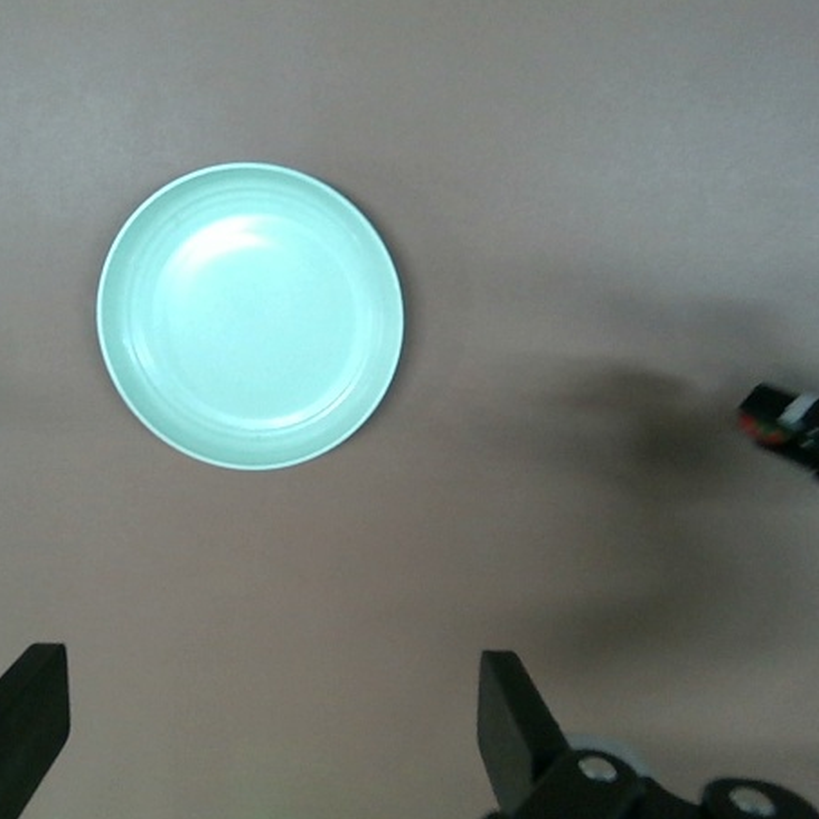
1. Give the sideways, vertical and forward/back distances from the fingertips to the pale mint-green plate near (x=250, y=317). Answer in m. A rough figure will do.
left by 0.04; up by 0.11; forward by 0.32
